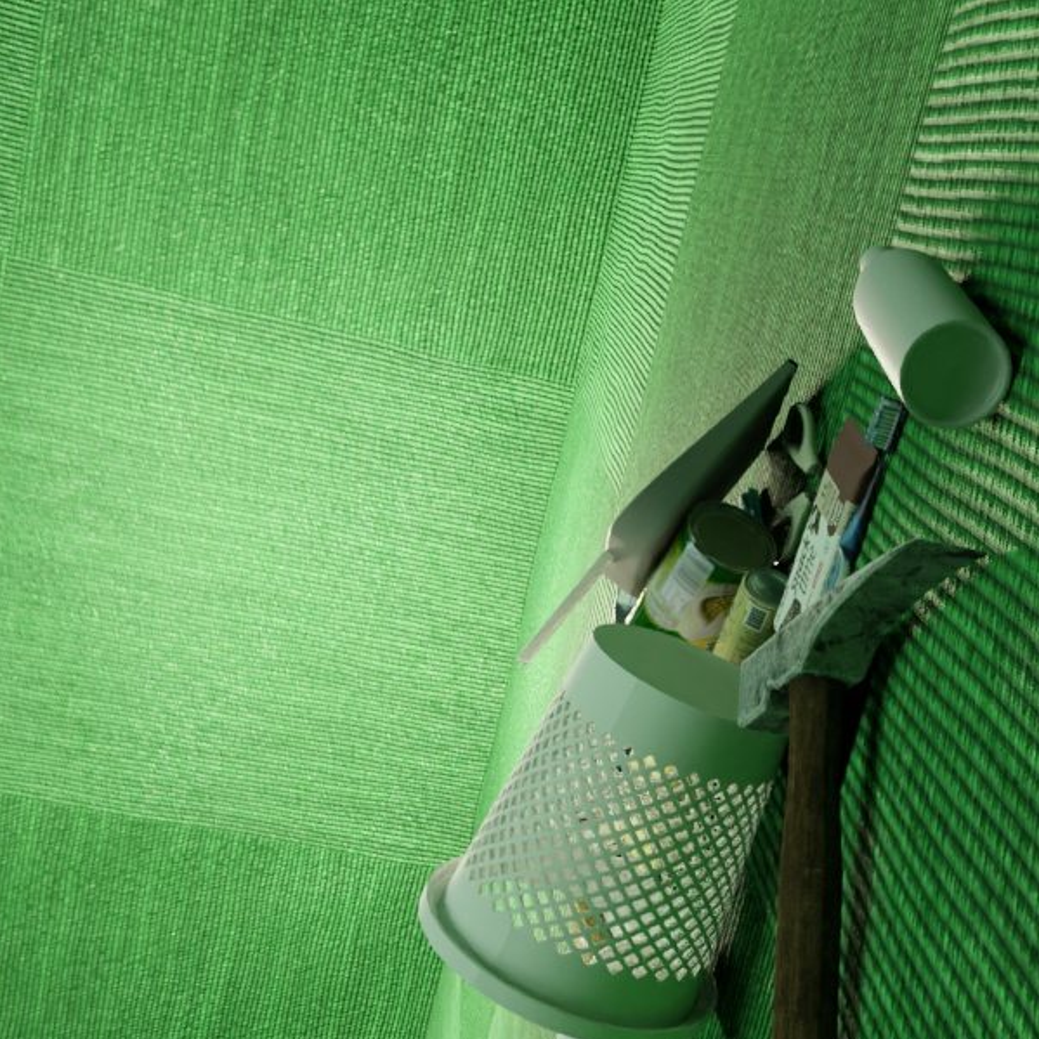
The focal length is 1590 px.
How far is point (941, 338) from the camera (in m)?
0.77
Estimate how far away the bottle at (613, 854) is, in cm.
118.1
